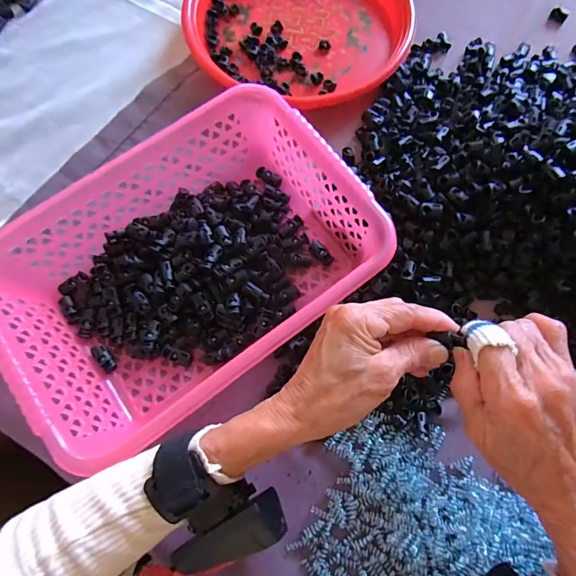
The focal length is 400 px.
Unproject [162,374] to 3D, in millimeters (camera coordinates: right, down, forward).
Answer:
(-114, 81, 381)

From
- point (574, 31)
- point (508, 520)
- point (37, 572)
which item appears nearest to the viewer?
point (37, 572)

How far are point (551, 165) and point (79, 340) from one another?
45.5cm

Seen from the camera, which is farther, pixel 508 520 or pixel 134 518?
pixel 508 520

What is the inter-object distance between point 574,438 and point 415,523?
16.3 cm

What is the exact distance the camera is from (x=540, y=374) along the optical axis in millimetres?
207

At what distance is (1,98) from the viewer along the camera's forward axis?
497mm

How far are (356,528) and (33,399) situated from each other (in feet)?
0.891

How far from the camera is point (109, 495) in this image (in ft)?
0.796

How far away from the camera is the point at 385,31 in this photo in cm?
47.0

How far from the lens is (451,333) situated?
25.2 cm

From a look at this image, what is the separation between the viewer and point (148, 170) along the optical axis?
1.250 ft

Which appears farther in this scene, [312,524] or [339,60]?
[339,60]

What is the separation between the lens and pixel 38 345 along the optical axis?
0.350m

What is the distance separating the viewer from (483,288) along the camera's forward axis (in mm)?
360

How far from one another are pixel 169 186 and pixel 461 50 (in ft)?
1.233

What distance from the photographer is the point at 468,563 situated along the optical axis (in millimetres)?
289

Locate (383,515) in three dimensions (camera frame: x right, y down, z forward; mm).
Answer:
(80, 190, 316)

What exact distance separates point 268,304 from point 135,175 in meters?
0.167

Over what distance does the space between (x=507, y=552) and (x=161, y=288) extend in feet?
1.194

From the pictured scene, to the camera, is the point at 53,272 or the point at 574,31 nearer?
the point at 53,272

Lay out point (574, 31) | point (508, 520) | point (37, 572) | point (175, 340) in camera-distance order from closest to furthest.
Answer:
point (37, 572) → point (508, 520) → point (175, 340) → point (574, 31)

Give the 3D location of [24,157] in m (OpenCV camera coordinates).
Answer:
(-0.282, -0.141, 0.467)
